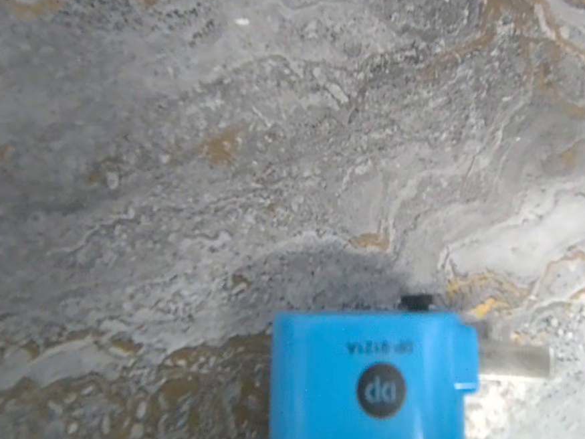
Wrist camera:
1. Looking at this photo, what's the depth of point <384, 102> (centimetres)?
About 10.1 cm from the camera.
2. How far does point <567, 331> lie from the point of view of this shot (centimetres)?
9.5 cm, roughly.
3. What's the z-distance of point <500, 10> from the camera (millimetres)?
Maybe 101 mm.
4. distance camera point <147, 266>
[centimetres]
Looks like 10.1 cm.
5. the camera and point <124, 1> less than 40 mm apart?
No
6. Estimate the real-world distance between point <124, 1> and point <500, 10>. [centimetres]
8.4 cm or so.
